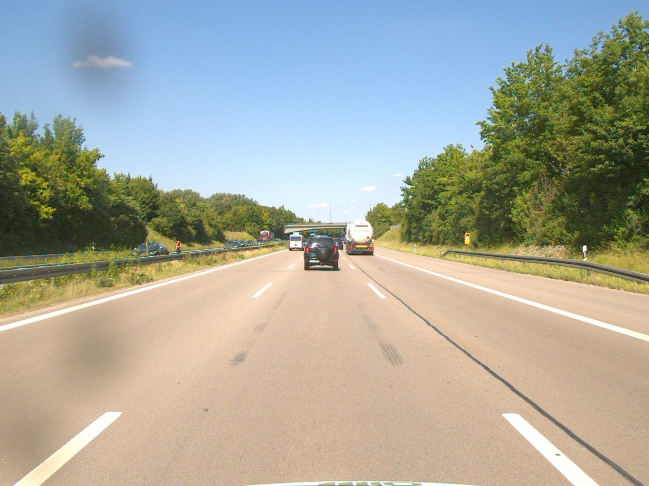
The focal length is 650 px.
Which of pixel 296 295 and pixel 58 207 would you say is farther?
pixel 58 207

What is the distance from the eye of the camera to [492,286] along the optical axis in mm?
22008

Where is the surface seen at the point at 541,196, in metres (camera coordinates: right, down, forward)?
(15.71, -3.21, 47.11)

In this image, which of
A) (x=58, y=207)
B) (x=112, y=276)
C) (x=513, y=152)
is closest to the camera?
(x=112, y=276)

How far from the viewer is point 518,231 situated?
48045 millimetres

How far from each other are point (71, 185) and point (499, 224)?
48085 millimetres

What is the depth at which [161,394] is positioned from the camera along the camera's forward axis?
21.5ft

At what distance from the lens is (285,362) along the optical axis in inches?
326

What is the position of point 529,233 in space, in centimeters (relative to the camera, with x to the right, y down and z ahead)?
(1415, -66, 4507)

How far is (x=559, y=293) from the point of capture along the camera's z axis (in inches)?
738

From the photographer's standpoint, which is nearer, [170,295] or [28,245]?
[170,295]

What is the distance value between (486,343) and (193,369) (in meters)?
4.51

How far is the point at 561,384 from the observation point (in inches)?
277

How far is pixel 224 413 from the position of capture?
5874 millimetres

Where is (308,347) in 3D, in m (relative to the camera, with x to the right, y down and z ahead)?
(-0.24, 1.45, 9.56)

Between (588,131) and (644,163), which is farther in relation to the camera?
(588,131)

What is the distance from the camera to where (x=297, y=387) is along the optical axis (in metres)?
6.90

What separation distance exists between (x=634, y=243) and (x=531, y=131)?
21850 millimetres

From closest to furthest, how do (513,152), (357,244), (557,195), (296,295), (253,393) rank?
(253,393)
(296,295)
(557,195)
(513,152)
(357,244)

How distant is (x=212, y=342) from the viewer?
32.8ft

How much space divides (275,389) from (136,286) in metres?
16.1

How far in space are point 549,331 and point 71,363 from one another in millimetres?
7562

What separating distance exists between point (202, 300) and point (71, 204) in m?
62.9
